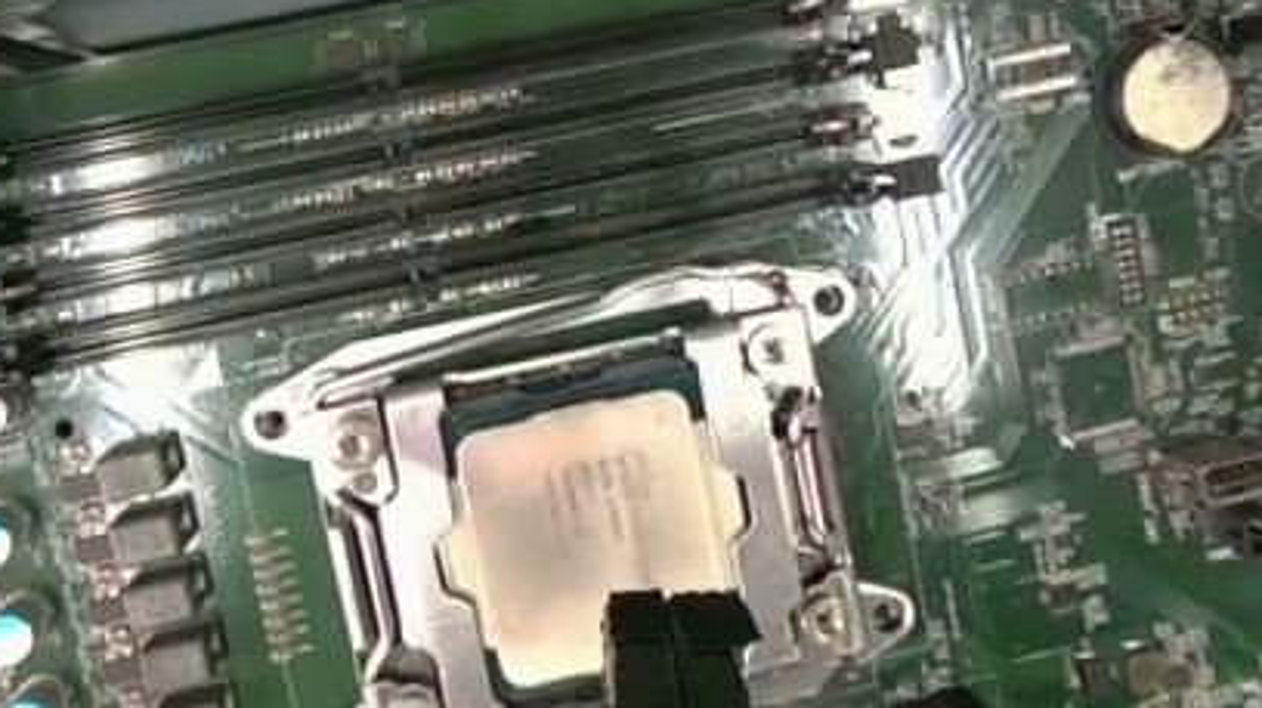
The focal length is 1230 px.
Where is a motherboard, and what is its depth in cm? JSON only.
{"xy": [122, 434], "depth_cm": 19.4}
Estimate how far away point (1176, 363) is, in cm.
21.6
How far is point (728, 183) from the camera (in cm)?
20.3
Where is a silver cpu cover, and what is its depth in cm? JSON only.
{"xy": [678, 474], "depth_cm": 19.7}
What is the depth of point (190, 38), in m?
0.194
